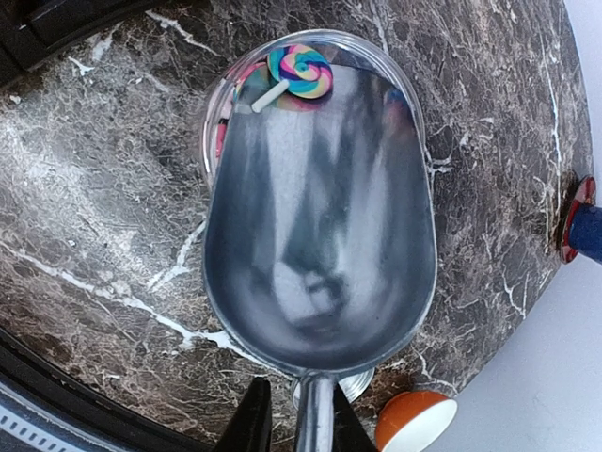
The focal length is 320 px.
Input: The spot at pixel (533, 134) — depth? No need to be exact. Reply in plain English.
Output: As far as I can tell, the spot at pixel (533, 134) is 296mm from the camera.
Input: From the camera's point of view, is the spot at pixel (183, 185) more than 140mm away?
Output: Yes.
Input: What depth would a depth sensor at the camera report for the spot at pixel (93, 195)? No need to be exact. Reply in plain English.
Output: Seen from the camera, the spot at pixel (93, 195) lies at a depth of 167mm.
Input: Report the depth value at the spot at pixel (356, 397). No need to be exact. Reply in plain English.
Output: Looking through the camera, the spot at pixel (356, 397) is about 298mm away.
